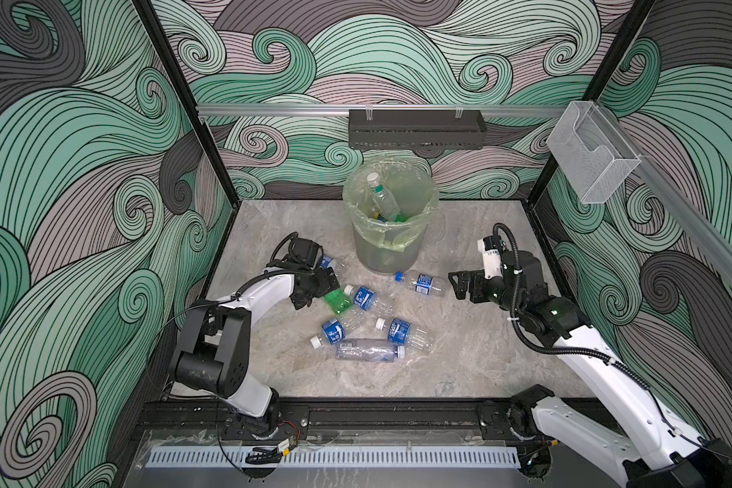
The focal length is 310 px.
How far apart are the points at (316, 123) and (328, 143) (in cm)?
7.8
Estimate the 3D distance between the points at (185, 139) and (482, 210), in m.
1.054
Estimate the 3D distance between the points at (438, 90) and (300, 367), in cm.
88.3
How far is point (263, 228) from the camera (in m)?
1.147
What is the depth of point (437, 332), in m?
0.896
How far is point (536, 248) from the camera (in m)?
1.093
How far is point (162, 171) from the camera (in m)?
0.855
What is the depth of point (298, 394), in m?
0.796
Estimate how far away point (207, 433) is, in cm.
72.9
